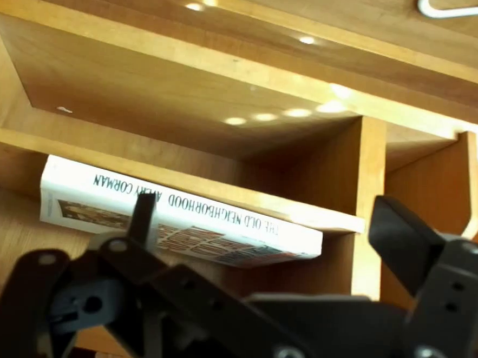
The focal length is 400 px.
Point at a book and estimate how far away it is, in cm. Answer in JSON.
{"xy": [214, 231], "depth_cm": 25.1}
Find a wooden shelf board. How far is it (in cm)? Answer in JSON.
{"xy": [7, 153], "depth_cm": 24.2}
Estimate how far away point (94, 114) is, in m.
0.366
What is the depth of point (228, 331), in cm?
7.5
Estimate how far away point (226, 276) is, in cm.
36.3
